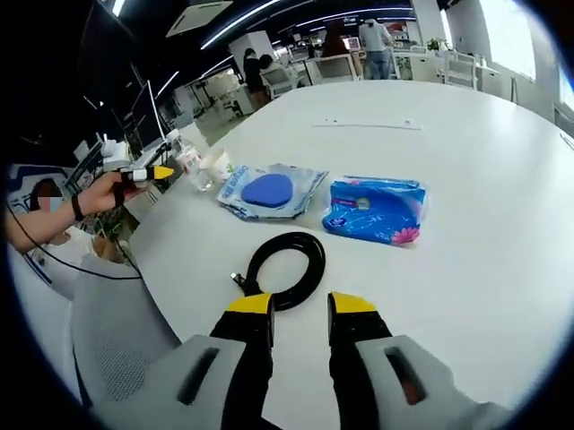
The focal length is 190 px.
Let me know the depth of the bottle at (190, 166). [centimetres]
39.2 cm

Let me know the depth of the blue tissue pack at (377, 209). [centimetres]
23.3 cm

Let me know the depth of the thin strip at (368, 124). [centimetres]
41.3 cm

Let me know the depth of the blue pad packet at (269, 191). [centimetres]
33.1 cm

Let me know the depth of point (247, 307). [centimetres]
8.8 cm

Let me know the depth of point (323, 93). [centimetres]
73.9 cm

